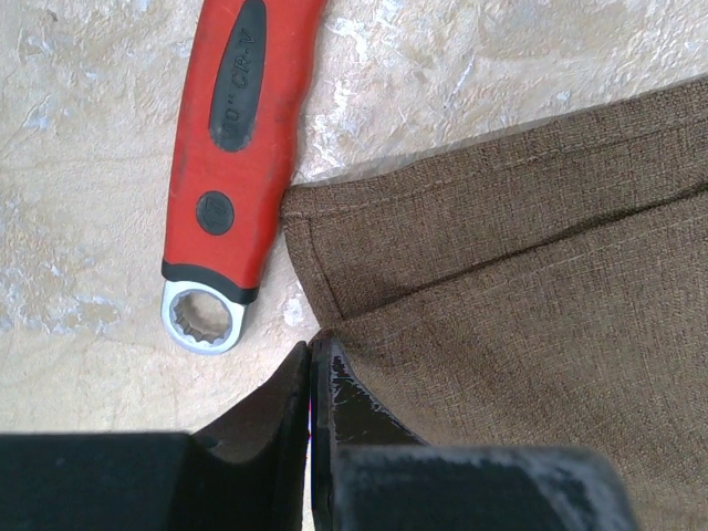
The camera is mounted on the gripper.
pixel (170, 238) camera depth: 6.0 in
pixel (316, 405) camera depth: 3.7 in
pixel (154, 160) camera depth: 6.2 in
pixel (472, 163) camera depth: 5.6 in
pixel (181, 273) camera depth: 6.1 in
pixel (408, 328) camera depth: 6.4 in
